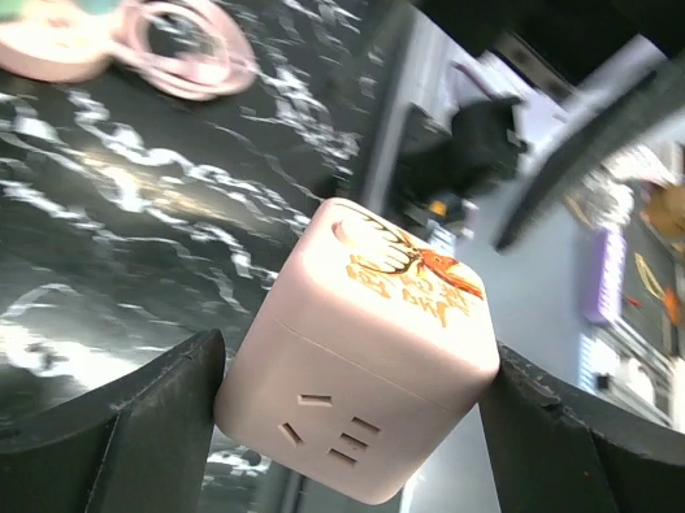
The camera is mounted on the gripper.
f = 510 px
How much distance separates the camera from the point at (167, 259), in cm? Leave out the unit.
40
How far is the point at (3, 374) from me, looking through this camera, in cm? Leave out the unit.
31
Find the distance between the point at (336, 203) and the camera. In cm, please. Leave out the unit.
14
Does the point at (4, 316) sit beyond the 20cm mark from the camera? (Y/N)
Y
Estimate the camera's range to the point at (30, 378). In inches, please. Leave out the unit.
13
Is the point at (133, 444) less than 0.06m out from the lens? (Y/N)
N
